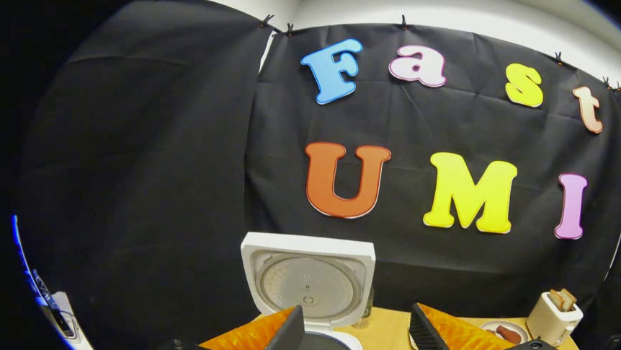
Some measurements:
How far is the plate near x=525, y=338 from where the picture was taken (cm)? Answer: 28.1 cm
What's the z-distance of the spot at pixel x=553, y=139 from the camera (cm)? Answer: 48.6 cm
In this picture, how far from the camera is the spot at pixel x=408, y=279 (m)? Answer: 0.676 m
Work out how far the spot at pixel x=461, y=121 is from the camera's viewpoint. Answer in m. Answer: 0.666 m
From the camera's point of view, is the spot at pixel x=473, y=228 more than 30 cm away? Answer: yep
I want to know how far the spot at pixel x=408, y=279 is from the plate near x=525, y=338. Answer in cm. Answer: 51.0 cm
